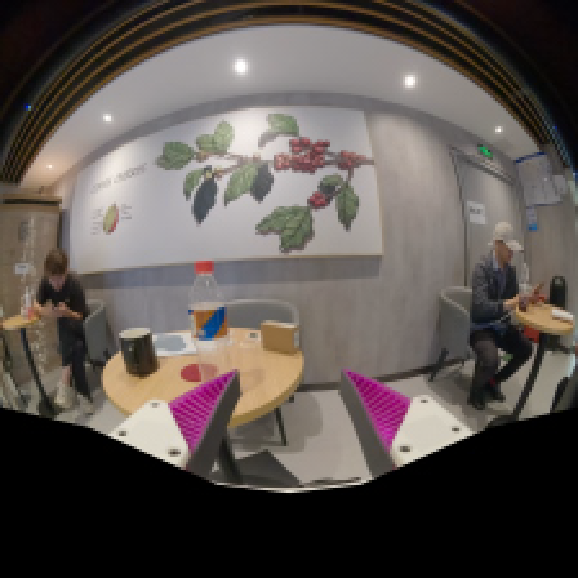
Point to a round wooden table, then give the depth in meters. If something is missing from the image, reply "absent". -> (261,380), 0.44 m
Depth of the dark cup from the viewer? Tell me briefly. If something is missing from the image, reply "absent". -> The depth is 0.41 m.
Along the viewing direction, how far away is the plastic bottle @ (212,321)? Tell me briefly. If something is missing from the image, reply "absent". -> Close to 0.33 m.
Please tell me the depth of the cardboard box as seen from the camera. Tell me briefly. If something is missing from the image, reply "absent". -> 0.60 m.
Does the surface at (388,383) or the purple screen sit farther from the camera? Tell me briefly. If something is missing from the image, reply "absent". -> absent
